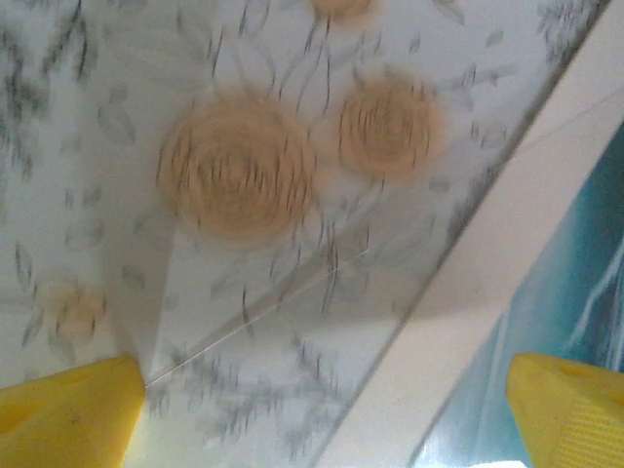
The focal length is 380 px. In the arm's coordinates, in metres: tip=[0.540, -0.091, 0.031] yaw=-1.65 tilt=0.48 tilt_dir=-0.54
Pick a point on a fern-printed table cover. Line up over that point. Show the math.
Fern-printed table cover: at (285, 327)
Going straight down, the gripper lands at: (314, 360)
Error right in the picture ~ -0.008 m
Error up in the picture ~ 0.010 m
Picture right, in the arm's axes = (cos(yaw), sin(yaw)) = (cos(-1.65), sin(-1.65)) = (-0.079, -0.997)
Picture up, in the arm's axes = (-sin(yaw), cos(yaw)) = (0.997, -0.079)
Move = error right * picture right + error up * picture up = -0.008 * (-0.079, -0.997) + 0.010 * (0.997, -0.079) = (0.011, 0.007) m
Goal = tip + move = (0.540, -0.091) + (0.011, 0.007) = (0.551, -0.084) m
Distance to move = sqrt(0.011**2 + 0.007**2) = 0.013 m
Lined up before the move (within 0.02 m)? 0.013 < 0.02, so yes
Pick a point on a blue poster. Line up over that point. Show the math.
Blue poster: at (566, 311)
Going straight down, the gripper lands at: (314, 360)
Error right in the picture ~ 0.081 m
Error up in the picture ~ 0.008 m
Picture right, in the arm's axes = (cos(yaw), sin(yaw)) = (cos(-1.65), sin(-1.65)) = (-0.079, -0.997)
Picture up, in the arm's axes = (-sin(yaw), cos(yaw)) = (0.997, -0.079)
Move = error right * picture right + error up * picture up = 0.081 * (-0.079, -0.997) + 0.008 * (0.997, -0.079) = (0.002, -0.081) m
Goal = tip + move = (0.540, -0.091) + (0.002, -0.081) = (0.542, -0.172) m
Distance to move = sqrt(0.002**2 + (-0.081)**2) = 0.081 m
Lined up before the move (within 0.02 m)? 0.081 >= 0.02, so no
